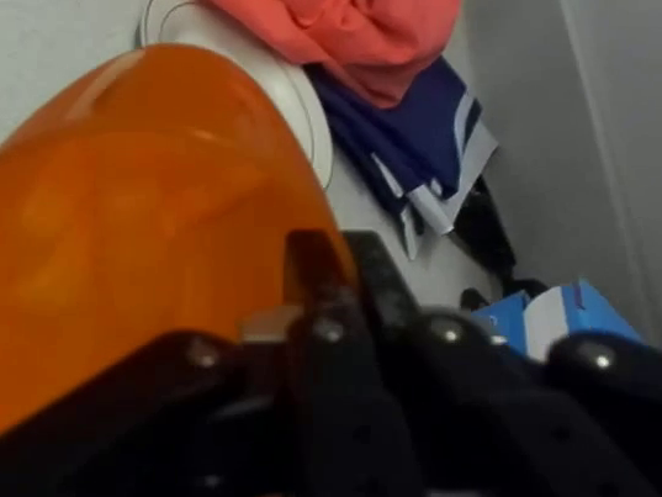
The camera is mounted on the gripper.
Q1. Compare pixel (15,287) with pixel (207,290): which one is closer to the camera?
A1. pixel (15,287)

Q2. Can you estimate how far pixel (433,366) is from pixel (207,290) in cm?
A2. 9.1cm

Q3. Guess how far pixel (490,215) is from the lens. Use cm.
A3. 72.4cm

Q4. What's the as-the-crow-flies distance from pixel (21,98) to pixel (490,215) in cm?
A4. 41.6cm

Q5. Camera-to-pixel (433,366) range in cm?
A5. 12.4cm

